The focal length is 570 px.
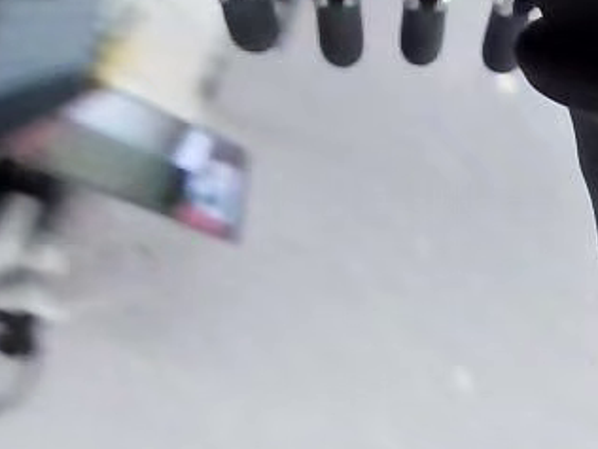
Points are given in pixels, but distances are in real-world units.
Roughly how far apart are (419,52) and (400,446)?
0.598 m

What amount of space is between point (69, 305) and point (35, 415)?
0.146 metres

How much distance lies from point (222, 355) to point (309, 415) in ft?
0.418

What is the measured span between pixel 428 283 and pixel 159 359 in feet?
1.500

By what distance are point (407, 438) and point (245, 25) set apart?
0.640 metres

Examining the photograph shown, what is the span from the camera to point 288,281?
87.3 centimetres

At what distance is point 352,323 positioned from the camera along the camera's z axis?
0.842m

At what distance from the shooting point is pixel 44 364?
25.90 inches

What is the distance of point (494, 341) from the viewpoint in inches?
35.50

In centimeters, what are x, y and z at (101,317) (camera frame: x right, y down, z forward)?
(-22.3, 10.4, 72.9)

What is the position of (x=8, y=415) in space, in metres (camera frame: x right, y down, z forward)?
(-0.261, 0.172, 0.603)

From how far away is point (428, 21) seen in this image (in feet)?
0.626

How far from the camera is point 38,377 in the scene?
64.4cm

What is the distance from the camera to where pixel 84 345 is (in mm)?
690

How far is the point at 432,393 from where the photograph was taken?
0.782 meters

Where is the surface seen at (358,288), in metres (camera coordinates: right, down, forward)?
(0.095, 0.098, 0.900)

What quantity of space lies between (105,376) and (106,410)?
0.138ft

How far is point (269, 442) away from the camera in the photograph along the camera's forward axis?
0.660 meters
